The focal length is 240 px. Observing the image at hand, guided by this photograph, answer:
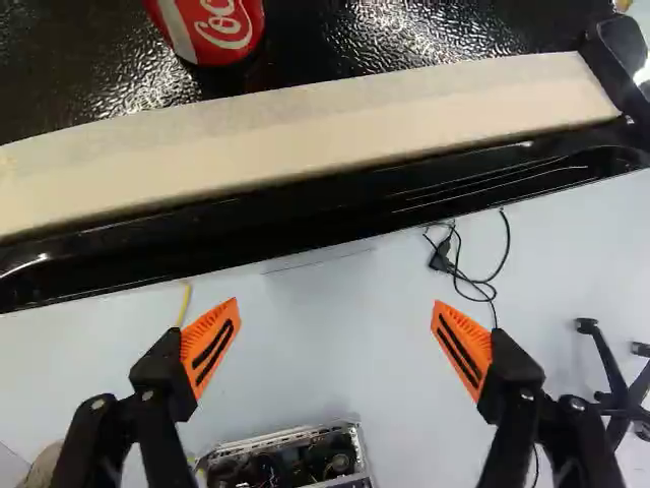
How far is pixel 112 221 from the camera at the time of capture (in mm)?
134

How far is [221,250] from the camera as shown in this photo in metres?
0.15

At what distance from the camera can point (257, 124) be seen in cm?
13.7

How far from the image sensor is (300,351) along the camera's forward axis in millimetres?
904

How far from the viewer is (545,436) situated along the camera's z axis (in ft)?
0.34

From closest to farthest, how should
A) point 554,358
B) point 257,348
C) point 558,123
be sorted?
1. point 558,123
2. point 257,348
3. point 554,358

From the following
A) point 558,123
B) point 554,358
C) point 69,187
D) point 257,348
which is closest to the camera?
point 69,187

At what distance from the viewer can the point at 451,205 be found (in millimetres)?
159

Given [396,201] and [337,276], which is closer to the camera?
[396,201]

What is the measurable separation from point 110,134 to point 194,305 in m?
0.87

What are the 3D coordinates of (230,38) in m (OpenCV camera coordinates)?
(-0.052, -0.106, 0.119)

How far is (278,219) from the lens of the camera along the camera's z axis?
0.14 m

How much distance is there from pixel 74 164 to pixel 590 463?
26.4 cm

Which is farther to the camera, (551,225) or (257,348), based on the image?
(551,225)

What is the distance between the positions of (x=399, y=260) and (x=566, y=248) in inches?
30.08

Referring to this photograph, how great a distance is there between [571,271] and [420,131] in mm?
1345

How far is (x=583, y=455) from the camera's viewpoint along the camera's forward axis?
8.0 cm

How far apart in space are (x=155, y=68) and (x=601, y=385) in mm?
1719

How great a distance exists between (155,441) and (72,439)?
1.27 inches

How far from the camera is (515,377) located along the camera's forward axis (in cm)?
10.9

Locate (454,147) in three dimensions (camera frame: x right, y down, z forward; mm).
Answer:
(74, -65, 149)

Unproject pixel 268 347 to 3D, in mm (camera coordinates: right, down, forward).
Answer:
(-242, 348, 893)

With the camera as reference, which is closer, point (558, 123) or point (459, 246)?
point (558, 123)
